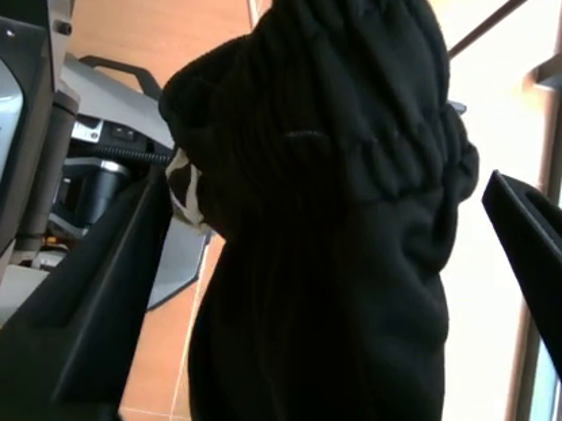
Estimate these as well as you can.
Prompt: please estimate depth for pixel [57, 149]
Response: around 43.5 cm

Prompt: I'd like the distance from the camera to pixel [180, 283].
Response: around 91.6 cm

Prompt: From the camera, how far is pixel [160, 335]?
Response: around 115.1 cm

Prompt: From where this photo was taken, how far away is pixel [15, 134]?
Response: around 33.0 cm

